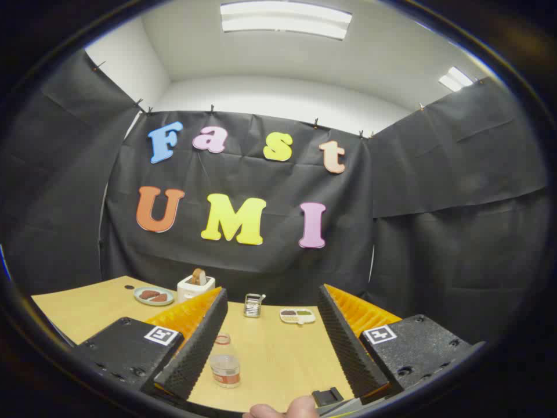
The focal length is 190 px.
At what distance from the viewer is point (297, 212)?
110.3 centimetres

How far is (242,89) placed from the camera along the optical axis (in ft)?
4.974

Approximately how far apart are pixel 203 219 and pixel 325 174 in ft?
2.726

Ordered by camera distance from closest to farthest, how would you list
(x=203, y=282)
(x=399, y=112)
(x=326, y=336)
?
(x=326, y=336) → (x=203, y=282) → (x=399, y=112)

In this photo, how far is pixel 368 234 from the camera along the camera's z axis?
1.108 meters

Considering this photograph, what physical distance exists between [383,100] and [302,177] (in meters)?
1.768

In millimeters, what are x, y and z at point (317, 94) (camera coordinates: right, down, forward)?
(405, -1337, 1568)

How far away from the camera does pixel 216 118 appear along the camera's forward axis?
4.182ft

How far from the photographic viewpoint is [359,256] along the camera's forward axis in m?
1.065

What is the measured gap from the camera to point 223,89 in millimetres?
1507

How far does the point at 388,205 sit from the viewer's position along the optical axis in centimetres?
103.2

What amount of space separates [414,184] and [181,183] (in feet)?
4.546

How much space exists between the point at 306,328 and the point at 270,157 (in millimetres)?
1116

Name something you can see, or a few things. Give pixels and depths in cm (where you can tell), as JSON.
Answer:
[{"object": "light wooden table", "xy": [277, 360]}, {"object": "round plate", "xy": [153, 295], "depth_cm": 63.4}, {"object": "white toaster", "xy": [195, 290], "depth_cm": 58.2}, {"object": "small metal rack", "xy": [253, 306], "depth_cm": 70.3}, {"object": "shallow white dish", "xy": [297, 315], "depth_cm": 68.7}, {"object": "clear plastic bottle", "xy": [224, 363]}]

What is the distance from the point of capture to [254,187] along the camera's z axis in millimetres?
1138

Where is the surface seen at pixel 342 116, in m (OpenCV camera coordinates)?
(0.586, -0.963, 1.475)

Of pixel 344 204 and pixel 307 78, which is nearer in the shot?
pixel 344 204

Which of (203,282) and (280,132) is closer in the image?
(203,282)
